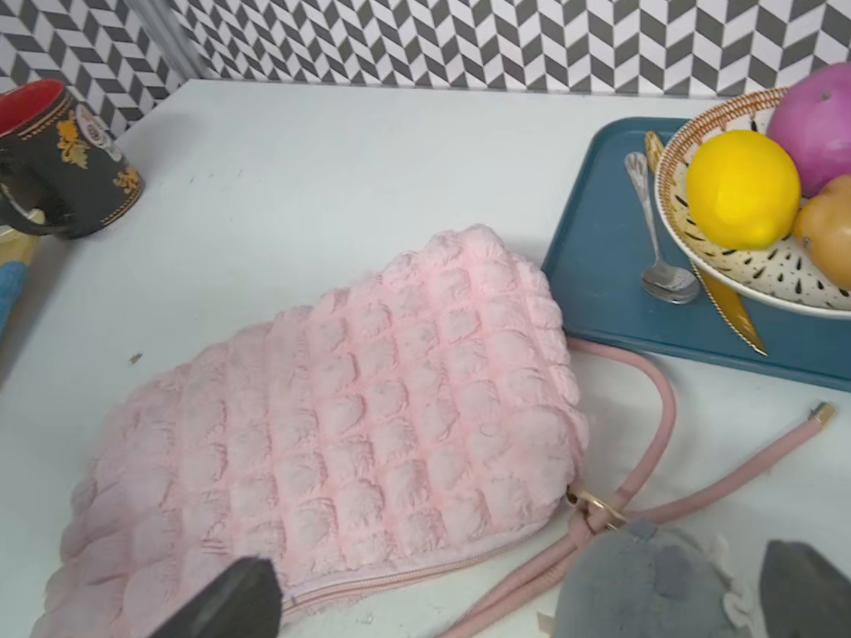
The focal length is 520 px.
**Moving the mug which way, left or right, would make it more off-centre in the picture?**
Left.

**Starting from the middle of the photo, should the arm slide right or left to touch the mug?**
Left.

